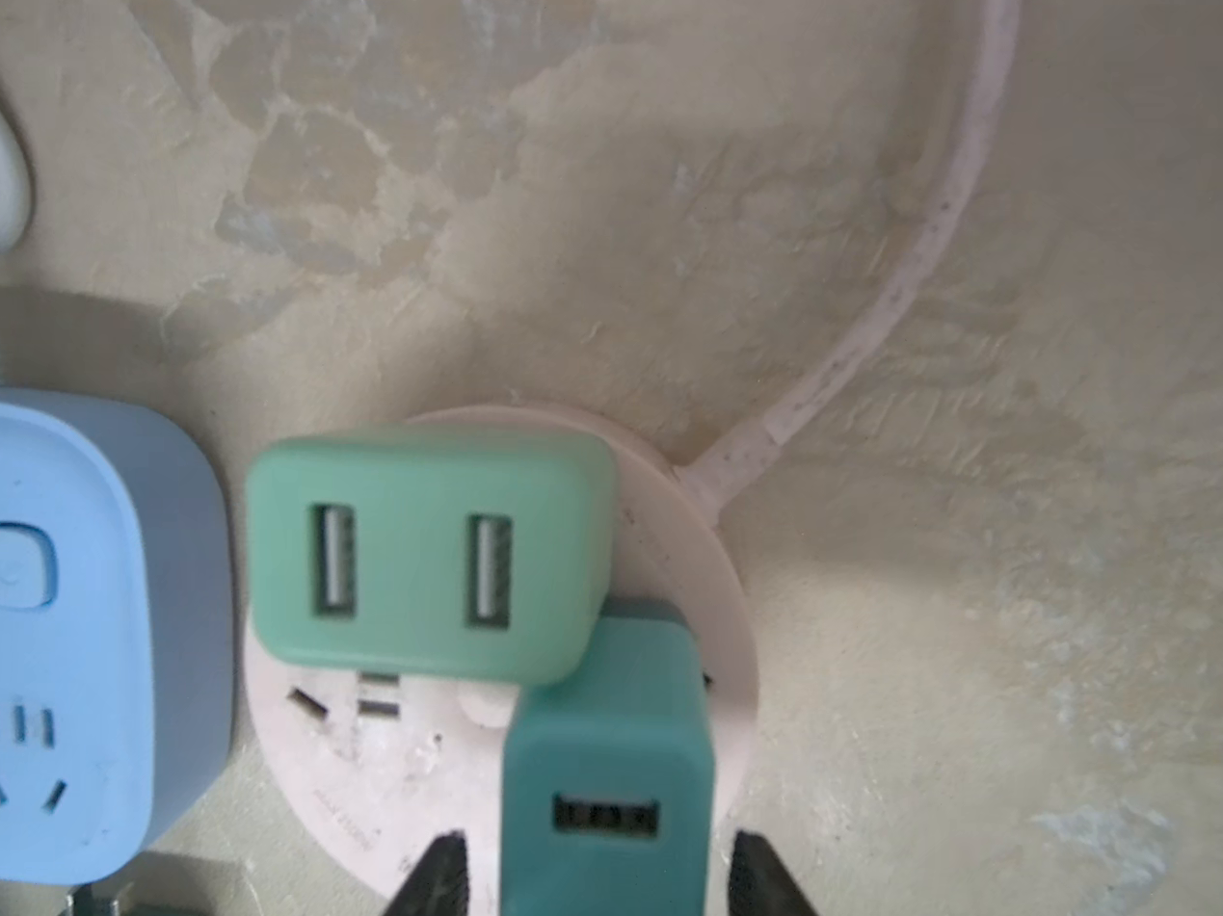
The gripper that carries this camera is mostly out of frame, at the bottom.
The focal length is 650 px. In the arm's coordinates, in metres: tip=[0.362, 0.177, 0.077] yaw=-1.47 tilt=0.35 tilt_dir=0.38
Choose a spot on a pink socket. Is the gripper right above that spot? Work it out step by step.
Pink socket: pixel (365, 794)
Spot straight below the gripper: (592, 884)
Offset right in the picture ≈ -0.048 m
Offset up in the picture ≈ -0.007 m, ignoring height (the point only appears above the landing spot because of the viewpoint)
Picture right, in the arm's axes = (cos(yaw), sin(yaw)) = (cos(-1.47), sin(-1.47)) = (0.101, -0.995)
Picture up, in the arm's axes = (-sin(yaw), cos(yaw)) = (0.995, 0.101)
Move = offset right * picture right + offset up * picture up = -0.048 * (0.101, -0.995) + (-0.007) * (0.995, 0.101) = (-0.012, 0.047) m
Target = tip + move = (0.362, 0.177) + (-0.012, 0.047) = (0.350, 0.224) m
Distance to move = sqrt((-0.012)^2 + 0.047^2) = 0.049 m
Lined up (within 0.02 m)? 0.049 >= 0.02, so no
